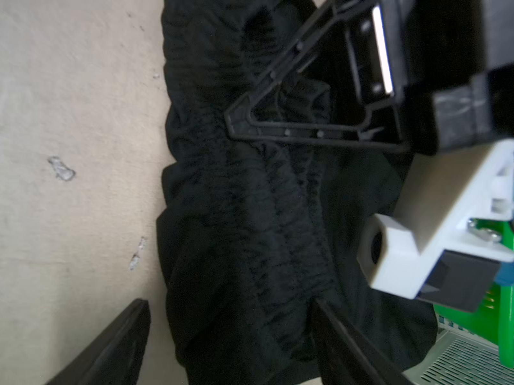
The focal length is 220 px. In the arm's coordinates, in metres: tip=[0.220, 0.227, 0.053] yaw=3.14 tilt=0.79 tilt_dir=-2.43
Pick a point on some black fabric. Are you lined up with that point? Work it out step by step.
Black fabric: at (259, 223)
Going straight down, the gripper lands at: (233, 314)
Gap right in the image: about 0.013 m
Gap up in the image: about 0.036 m
Image right, in the arm's axes = (cos(yaw), sin(yaw)) = (cos(3.14), sin(3.14)) = (-1.000, 0.002)
Image up, in the arm's axes = (-sin(yaw), cos(yaw)) = (-0.002, -1.000)
Move = gap right * image right + gap up * image up = 0.013 * (-1.000, 0.002) + 0.036 * (-0.002, -1.000) = (-0.013, -0.036) m
Target = tip + move = (0.220, 0.227) + (-0.013, -0.036) = (0.207, 0.191) m
Distance to move = sqrt((-0.013)^2 + (-0.036)^2) = 0.038 m
Lined up (within 0.02 m)? 0.038 >= 0.02, so no
